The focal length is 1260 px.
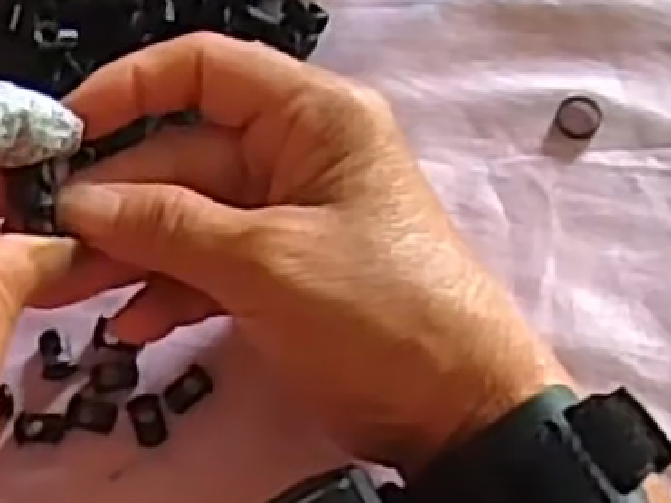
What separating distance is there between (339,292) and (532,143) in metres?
0.124

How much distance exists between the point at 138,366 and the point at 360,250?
9.8 centimetres

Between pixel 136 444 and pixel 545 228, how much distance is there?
138 mm

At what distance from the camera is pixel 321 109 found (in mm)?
319

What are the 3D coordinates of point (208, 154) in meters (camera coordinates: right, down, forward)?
(-0.034, -0.026, 0.335)

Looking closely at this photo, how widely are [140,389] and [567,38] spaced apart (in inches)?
6.90

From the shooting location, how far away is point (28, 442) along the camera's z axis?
1.181 feet

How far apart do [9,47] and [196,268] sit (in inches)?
5.22

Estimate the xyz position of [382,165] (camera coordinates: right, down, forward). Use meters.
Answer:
(0.012, -0.022, 0.317)

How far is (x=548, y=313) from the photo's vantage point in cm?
37.7

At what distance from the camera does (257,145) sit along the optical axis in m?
0.329

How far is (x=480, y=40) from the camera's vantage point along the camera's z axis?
1.341ft

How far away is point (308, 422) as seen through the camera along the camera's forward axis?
35.4cm

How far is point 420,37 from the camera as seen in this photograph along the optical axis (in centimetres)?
40.7

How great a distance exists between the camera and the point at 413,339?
30.1 cm

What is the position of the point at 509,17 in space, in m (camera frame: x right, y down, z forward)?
(0.056, -0.076, 0.410)

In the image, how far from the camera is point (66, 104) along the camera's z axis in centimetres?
32.1

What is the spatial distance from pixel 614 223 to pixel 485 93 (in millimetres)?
56
